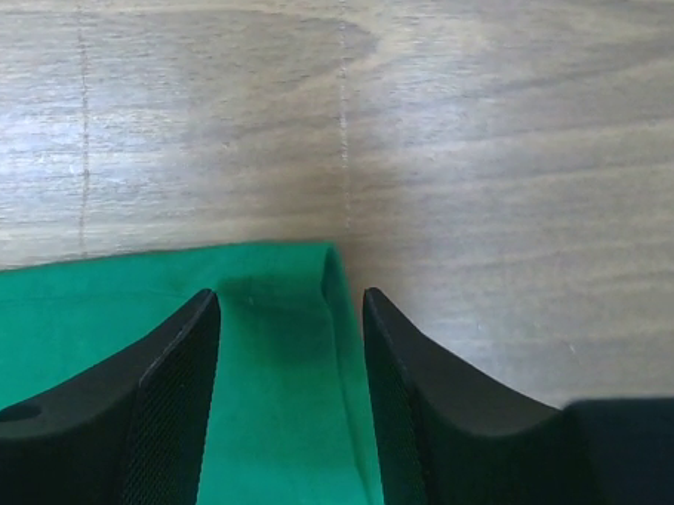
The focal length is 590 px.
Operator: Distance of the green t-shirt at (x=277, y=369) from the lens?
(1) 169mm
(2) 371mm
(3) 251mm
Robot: 1
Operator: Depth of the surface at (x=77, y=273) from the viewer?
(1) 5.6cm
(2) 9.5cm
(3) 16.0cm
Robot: 3
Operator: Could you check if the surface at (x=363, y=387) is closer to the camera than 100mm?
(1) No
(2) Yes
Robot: 1
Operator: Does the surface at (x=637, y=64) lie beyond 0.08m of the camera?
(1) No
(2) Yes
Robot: 2
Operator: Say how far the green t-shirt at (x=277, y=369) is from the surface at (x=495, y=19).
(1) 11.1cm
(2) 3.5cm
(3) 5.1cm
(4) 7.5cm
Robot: 1
